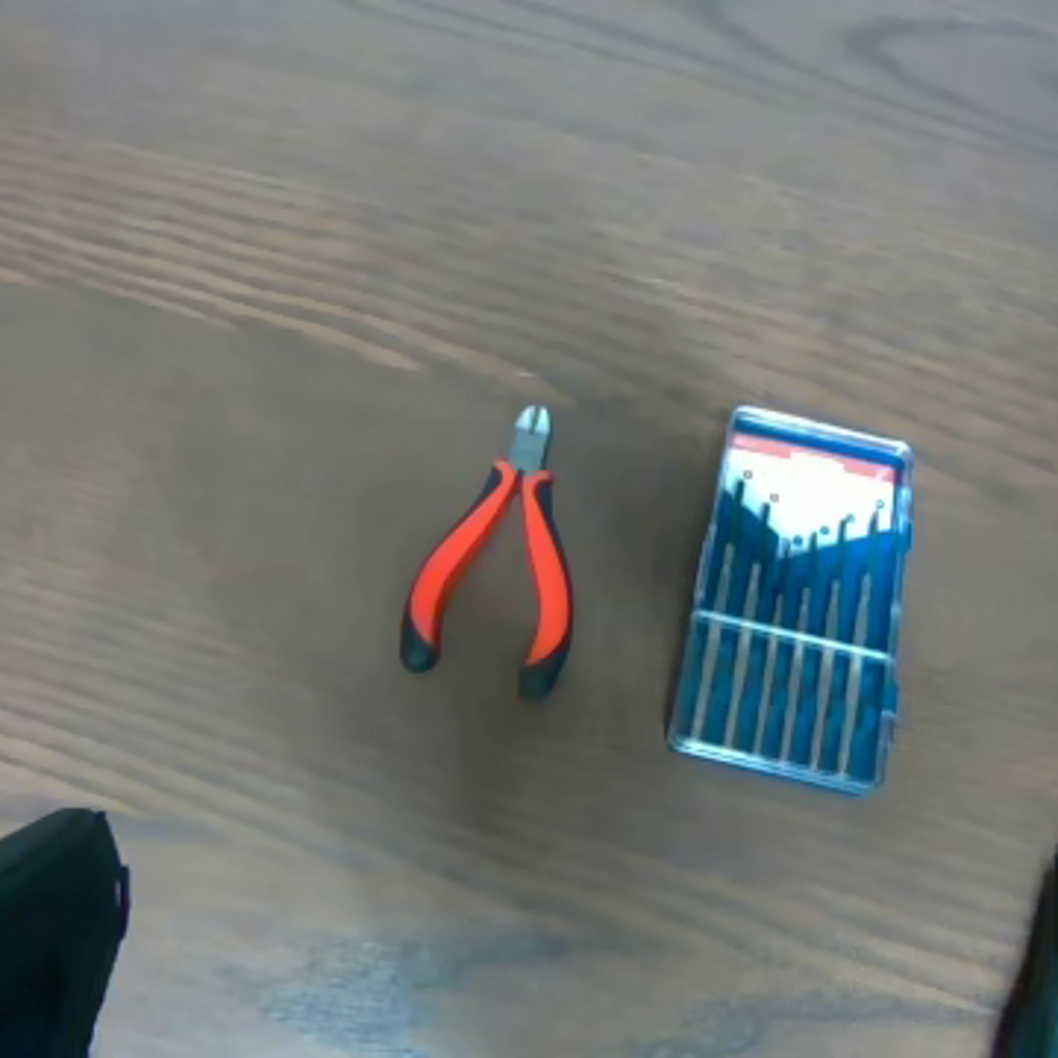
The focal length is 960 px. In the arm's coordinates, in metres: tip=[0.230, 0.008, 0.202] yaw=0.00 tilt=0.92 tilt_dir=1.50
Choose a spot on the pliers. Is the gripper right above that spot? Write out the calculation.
Pliers: at (548, 565)
Where the gripper would land: (521, 953)
Error right in the picture ≈ 0.004 m
Error up in the picture ≈ 0.123 m
Picture right, in the arm's axes = (cos(yaw), sin(yaw)) = (cos(0.00), sin(0.00)) = (1.000, 0.000)
Picture up, in the arm's axes = (-sin(yaw), cos(yaw)) = (0.000, 1.000)
Move = error right × picture right + error up × picture up = 0.004 × (1.000, 0.000) + 0.123 × (0.000, 1.000) = (0.004, 0.123) m
Target = tip + move = (0.230, 0.008) + (0.004, 0.123) = (0.234, 0.131) m
Distance to move = √(0.004² + 0.123²) = 0.123 m
Lined up (within 0.02 m)? 0.123 ≥ 0.02, so no
